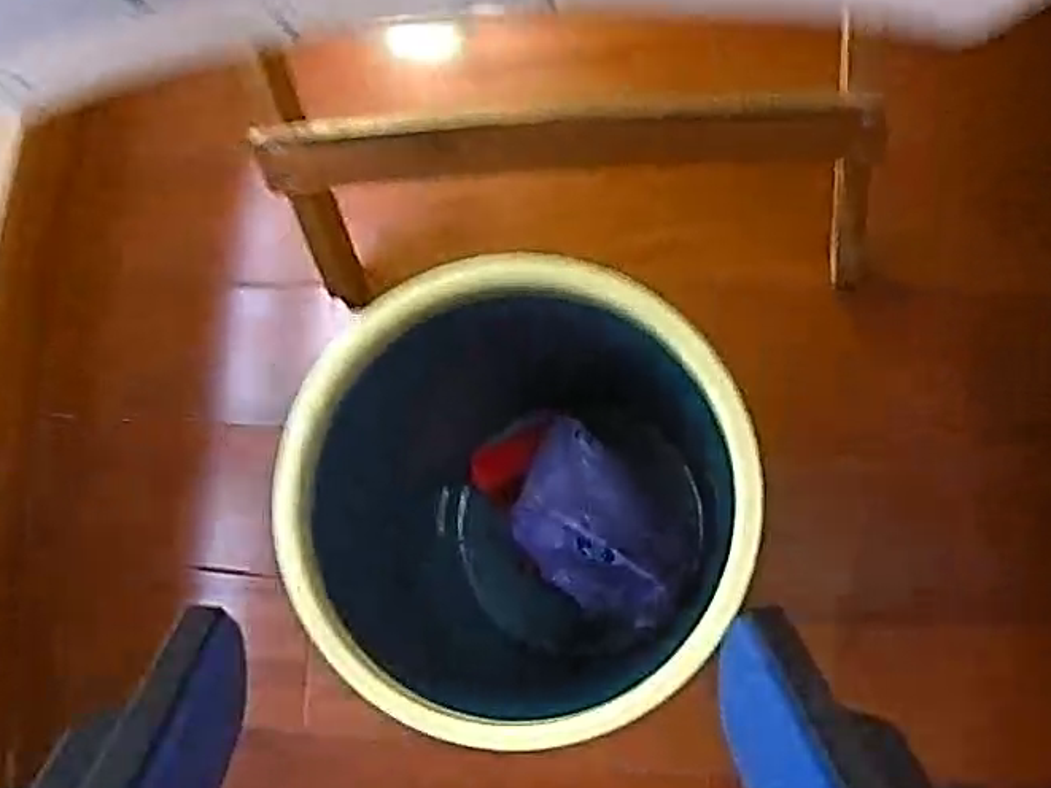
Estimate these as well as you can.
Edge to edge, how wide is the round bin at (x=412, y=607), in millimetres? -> about 238 mm
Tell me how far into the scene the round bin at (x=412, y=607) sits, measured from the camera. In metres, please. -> about 0.577 m
